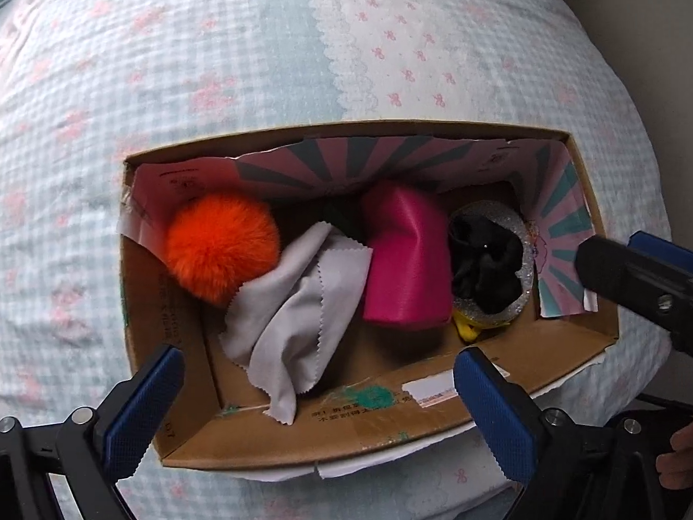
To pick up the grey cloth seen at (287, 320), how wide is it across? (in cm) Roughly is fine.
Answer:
The real-world width of the grey cloth seen at (287, 320) is close to 7 cm.
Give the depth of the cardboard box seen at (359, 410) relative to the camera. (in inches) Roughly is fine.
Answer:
From where the picture was taken, the cardboard box seen at (359, 410) is about 7 in away.
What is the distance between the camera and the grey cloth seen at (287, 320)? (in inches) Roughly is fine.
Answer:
The estimated depth of the grey cloth seen at (287, 320) from the camera is 7 in.
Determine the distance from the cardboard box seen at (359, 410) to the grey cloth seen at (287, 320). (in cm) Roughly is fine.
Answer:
The cardboard box seen at (359, 410) and the grey cloth seen at (287, 320) are 7 cm apart.
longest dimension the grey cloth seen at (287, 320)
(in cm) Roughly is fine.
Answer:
The physical length of the grey cloth seen at (287, 320) comes to roughly 12 cm.
